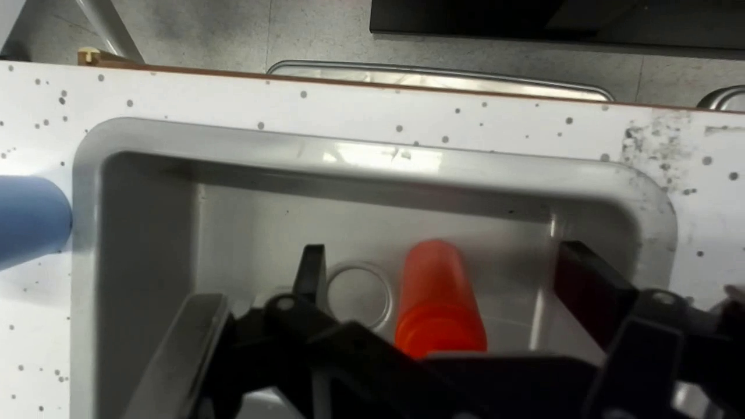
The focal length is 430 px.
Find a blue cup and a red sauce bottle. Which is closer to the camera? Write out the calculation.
Blue cup: at (29, 217), depth ≈ 17.6 cm
Red sauce bottle: at (439, 297), depth ≈ 14.3 cm
Depths: 14.3 < 17.6
Closer to the camera: red sauce bottle
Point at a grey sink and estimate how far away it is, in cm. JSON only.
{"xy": [244, 144], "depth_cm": 16.9}
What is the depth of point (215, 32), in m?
0.74
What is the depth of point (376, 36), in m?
0.70
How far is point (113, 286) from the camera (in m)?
0.20
